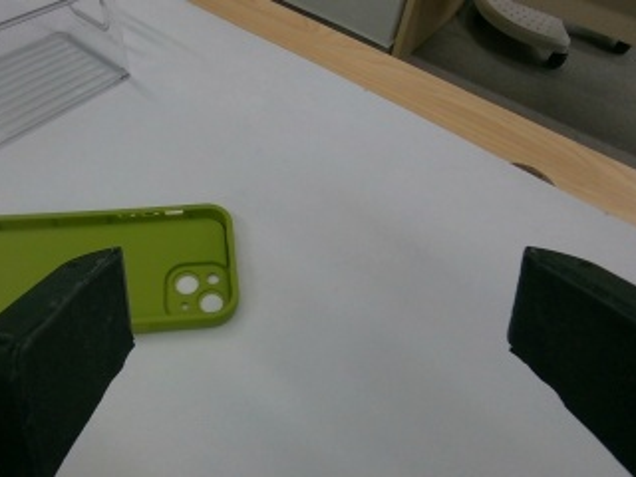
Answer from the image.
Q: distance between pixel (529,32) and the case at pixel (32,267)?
Roughly 181.1 centimeters.
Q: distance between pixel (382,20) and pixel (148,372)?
Roughly 146.9 centimeters.
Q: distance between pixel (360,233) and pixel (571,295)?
Roughly 20.0 centimeters.
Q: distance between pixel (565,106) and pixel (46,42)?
Roughly 160.0 centimeters.
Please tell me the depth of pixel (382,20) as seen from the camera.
142.1 centimeters or so.
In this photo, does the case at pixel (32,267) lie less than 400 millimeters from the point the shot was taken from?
Yes.
